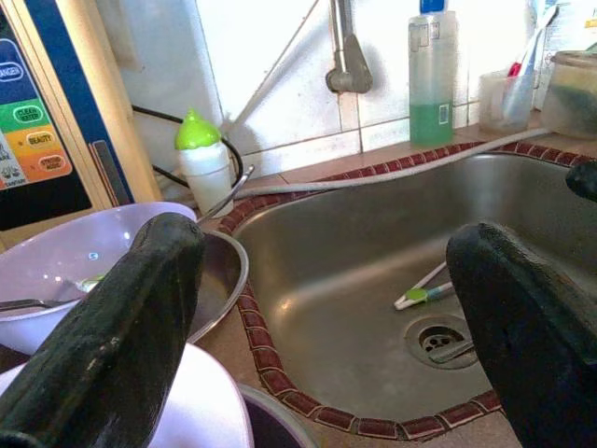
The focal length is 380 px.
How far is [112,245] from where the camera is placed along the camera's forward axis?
0.304 m

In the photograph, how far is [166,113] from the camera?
46.3 cm

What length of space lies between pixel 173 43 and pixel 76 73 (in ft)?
0.620

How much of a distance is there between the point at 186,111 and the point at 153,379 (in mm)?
449

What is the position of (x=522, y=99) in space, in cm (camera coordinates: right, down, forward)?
(31.1, -17.2, 52.5)

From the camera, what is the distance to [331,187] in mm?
472

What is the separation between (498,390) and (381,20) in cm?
53.4

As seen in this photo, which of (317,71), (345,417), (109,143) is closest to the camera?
(345,417)

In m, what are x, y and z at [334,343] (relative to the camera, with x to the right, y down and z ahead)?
(0.040, 0.143, 0.444)

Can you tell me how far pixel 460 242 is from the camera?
0.323 feet

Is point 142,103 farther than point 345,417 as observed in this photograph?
Yes

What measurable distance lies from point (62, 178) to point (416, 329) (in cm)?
40.0

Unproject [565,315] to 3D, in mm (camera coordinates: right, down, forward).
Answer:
(44, 16, 63)

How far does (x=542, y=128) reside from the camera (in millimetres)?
510

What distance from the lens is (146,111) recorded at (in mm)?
447

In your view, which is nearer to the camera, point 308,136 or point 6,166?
point 6,166

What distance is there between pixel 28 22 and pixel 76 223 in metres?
0.145

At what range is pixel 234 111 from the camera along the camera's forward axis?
487mm

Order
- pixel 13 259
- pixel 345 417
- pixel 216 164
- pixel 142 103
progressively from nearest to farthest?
pixel 345 417, pixel 13 259, pixel 216 164, pixel 142 103

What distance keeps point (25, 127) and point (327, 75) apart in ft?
1.163

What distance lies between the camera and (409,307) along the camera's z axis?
1.585ft

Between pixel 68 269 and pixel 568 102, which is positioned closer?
pixel 68 269

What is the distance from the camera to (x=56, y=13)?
26.4 cm
